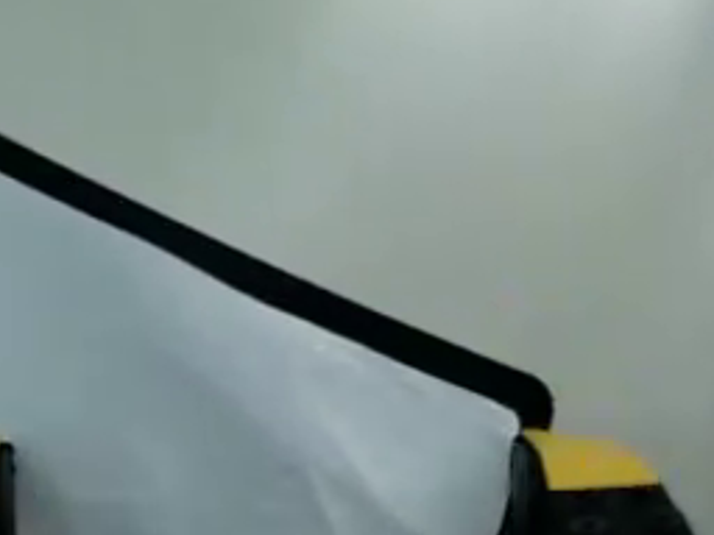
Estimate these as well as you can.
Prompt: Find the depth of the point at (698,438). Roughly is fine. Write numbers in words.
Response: one hundred fifty-three millimetres

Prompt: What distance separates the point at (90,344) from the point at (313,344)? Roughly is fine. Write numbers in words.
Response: fifty-four millimetres

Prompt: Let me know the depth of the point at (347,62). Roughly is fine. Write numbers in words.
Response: two hundred fifteen millimetres

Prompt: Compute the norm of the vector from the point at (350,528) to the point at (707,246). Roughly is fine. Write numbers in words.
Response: one hundred sixty-four millimetres

